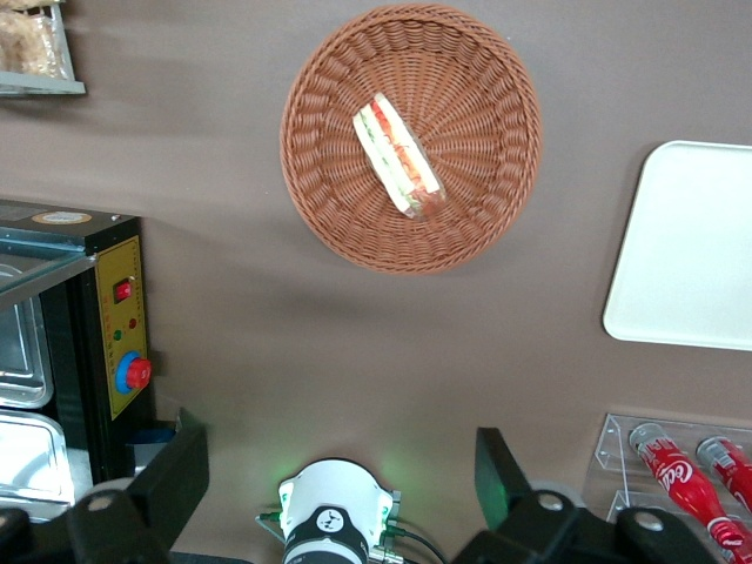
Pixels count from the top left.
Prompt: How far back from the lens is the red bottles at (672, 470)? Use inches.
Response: ~23.9 inches.

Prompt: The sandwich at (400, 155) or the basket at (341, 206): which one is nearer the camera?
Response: The sandwich.

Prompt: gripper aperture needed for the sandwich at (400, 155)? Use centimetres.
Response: ~5.3 centimetres.

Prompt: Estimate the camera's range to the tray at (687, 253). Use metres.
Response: ~0.595 metres.

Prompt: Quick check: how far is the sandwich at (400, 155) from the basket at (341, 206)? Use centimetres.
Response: ~13.1 centimetres.

